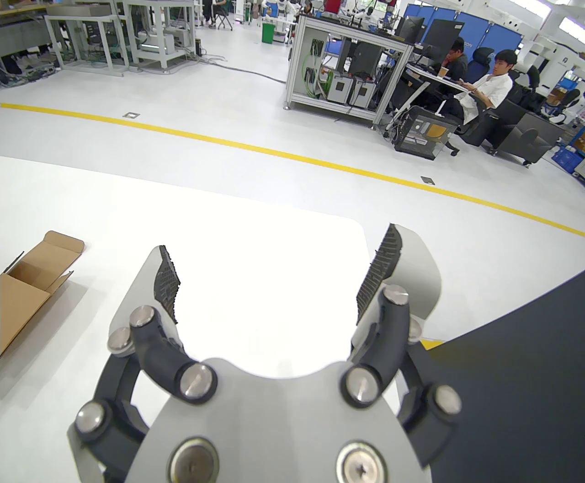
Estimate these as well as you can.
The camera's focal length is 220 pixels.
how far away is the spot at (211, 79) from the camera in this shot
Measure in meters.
About 3.00 m.
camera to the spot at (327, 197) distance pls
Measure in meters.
Close to 1.63 m.
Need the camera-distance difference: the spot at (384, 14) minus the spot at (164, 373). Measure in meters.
The gap is 2.33 m.
